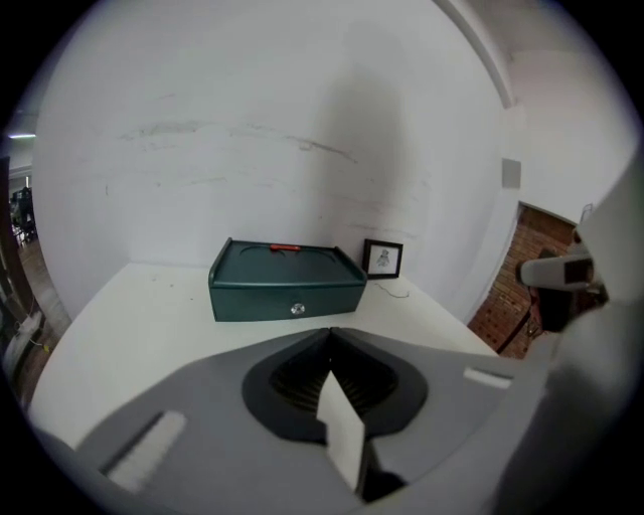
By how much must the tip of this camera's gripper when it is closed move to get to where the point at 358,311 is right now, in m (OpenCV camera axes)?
(0.061, 0.057, 0.182)

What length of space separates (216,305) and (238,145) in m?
0.270

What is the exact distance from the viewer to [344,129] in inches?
10.38

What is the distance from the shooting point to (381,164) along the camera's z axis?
1.073 feet

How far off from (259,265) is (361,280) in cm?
17.4

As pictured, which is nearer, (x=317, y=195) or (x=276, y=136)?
(x=276, y=136)

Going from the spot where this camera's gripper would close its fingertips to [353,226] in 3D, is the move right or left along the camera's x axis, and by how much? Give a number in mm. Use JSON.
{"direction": "right", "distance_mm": 65}

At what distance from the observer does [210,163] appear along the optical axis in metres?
0.211

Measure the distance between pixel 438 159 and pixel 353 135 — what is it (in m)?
0.330

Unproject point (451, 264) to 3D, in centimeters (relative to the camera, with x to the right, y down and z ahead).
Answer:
(69.0, 4.0, 68.7)

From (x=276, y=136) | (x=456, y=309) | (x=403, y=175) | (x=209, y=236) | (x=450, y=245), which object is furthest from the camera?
(x=456, y=309)

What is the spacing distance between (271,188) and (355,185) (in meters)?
0.188

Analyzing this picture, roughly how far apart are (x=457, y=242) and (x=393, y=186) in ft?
1.867

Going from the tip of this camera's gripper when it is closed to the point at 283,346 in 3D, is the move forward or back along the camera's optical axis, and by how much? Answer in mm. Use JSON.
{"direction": "back", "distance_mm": 35}

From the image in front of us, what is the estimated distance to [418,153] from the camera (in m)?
0.345

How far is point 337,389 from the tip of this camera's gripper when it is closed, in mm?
113

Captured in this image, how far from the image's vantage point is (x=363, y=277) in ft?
0.858

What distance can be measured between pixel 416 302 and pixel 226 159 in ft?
1.755

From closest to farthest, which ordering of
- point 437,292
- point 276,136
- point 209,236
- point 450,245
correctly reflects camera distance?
point 276,136
point 209,236
point 450,245
point 437,292

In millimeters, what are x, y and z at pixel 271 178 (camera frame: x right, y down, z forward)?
(-102, -150, 263)

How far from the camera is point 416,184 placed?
389 mm

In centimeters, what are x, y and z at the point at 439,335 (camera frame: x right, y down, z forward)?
(24.7, 17.0, 26.0)

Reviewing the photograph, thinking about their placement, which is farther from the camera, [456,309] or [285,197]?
[456,309]

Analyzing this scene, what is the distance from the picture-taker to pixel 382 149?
1.018 feet

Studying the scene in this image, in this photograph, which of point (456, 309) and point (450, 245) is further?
point (456, 309)

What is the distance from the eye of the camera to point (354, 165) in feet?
1.006

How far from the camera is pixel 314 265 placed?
27.8 cm
